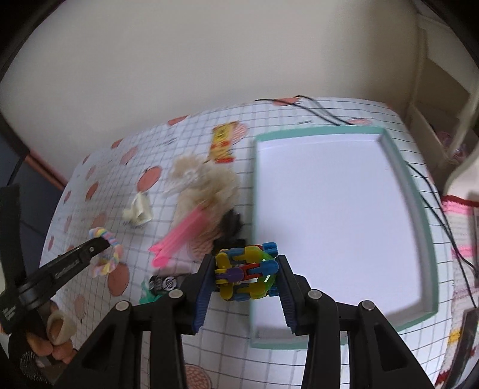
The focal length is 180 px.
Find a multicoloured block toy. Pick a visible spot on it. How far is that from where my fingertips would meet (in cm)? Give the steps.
Where the fingertips would meet: pixel (243, 260), depth ≈ 12.9 cm
Multicoloured block toy: pixel (233, 264), depth ≈ 10.9 cm
Ahead = object depth - fingertip depth = 10.9 - 12.9 = -2.0 cm
Right of the fingertips ≈ -0.6 cm
Down from the fingertips ≈ -0.4 cm
Straight-line distance = √(ahead² + right² + down²) = √((-2.0)² + (-0.6)² + (-0.4)²) = 2.1 cm
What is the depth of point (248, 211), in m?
0.255
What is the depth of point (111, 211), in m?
0.352
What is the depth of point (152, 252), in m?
0.267
